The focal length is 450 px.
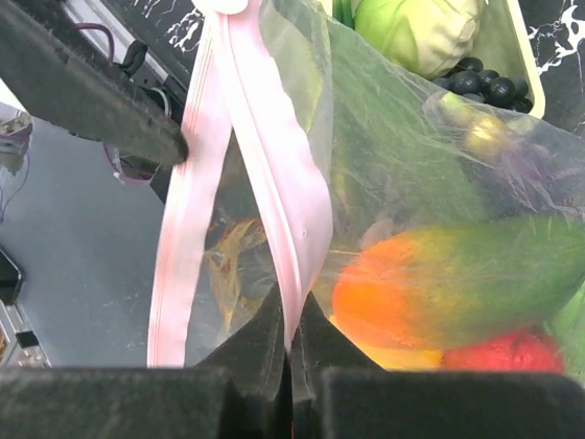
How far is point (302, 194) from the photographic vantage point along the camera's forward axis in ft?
0.339

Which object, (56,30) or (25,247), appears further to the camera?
(25,247)

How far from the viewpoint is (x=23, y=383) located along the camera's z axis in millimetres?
34

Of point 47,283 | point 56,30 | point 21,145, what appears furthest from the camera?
point 21,145

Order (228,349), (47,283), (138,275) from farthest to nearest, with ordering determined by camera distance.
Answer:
(47,283)
(138,275)
(228,349)

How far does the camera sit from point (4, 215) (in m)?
0.817

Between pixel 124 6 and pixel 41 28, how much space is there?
0.599 m

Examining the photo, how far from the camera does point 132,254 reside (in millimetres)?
619

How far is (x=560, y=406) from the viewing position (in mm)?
33

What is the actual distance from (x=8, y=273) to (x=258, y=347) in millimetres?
850

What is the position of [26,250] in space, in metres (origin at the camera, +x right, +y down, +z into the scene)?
(-0.456, 0.053, 0.774)

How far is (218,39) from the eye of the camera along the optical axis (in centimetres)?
11.4

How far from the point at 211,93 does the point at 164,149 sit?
22mm

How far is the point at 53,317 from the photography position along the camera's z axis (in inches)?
28.62

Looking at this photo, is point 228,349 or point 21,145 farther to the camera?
point 21,145

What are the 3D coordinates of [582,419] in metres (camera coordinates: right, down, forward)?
(0.021, 0.015, 0.032)

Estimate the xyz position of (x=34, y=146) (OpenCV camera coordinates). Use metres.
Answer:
(-0.434, -0.122, 0.763)

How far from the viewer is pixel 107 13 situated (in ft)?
2.164

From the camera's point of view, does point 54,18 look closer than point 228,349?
No

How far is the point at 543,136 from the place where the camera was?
337mm

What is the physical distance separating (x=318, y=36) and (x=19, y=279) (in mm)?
807

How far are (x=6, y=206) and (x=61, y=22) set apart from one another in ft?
2.705

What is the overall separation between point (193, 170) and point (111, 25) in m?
0.623
